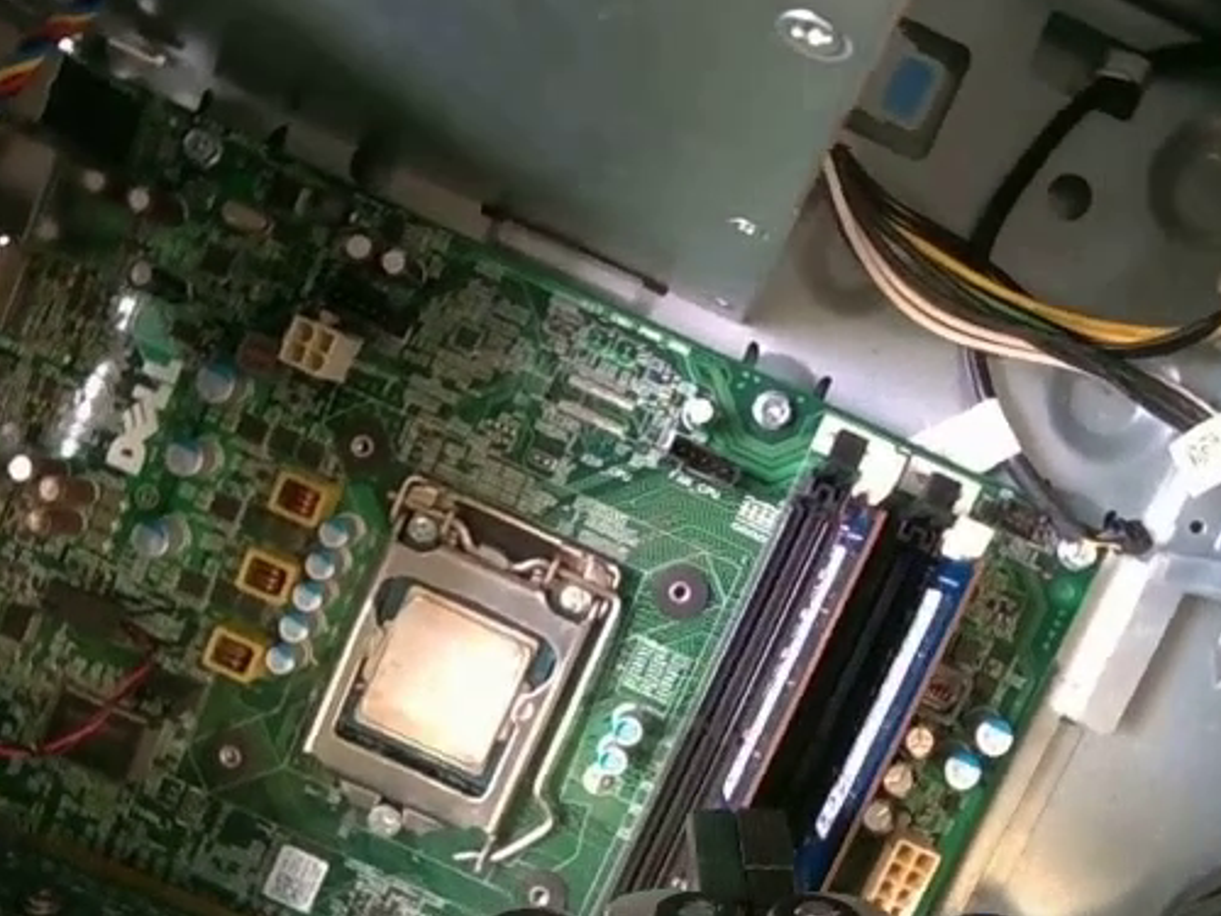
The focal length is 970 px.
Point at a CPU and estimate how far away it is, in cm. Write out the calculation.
Position in the image: (443, 690)
Opposite edges: (407, 750), (470, 612)
Size in pixels = √((470 - 407)² + (750 - 612)²) = 152 px
Real size ≈ 3.3 cm
Distance from the camera = focal length · real size / size in pixels = 970 · 3.3 / 152 = 21.1 cm
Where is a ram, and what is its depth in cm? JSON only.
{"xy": [794, 658], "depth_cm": 18.2}
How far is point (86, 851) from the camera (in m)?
0.214
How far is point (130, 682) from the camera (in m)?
0.201
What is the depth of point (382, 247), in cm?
20.0
